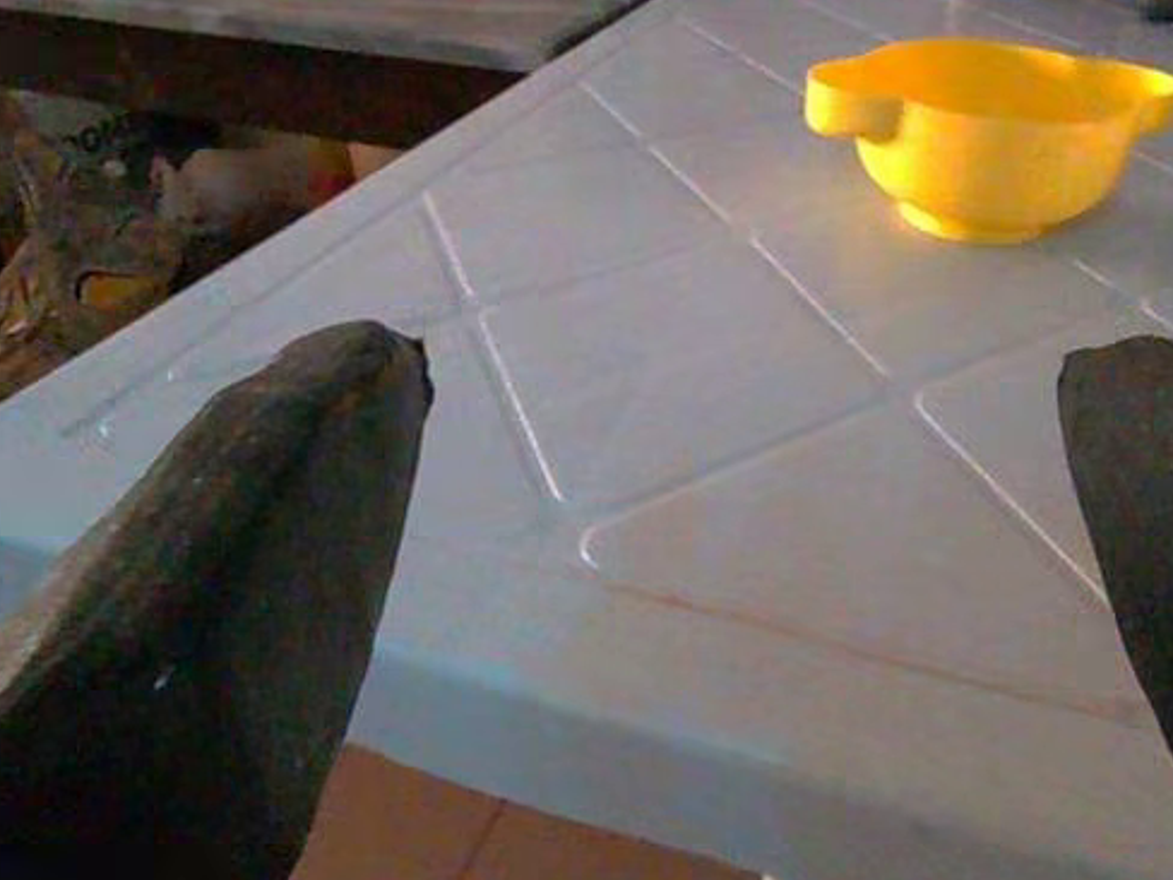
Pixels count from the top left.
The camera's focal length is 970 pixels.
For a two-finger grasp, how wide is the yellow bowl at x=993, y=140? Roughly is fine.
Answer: 108 mm
